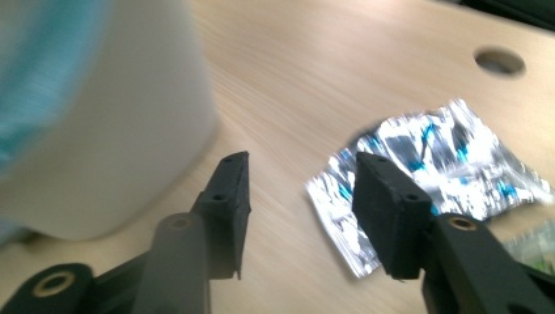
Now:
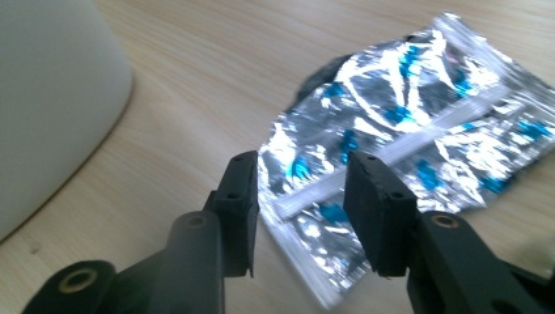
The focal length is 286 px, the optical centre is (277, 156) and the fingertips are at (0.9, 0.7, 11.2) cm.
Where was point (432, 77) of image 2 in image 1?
[442, 142]
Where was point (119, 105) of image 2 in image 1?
[205, 136]
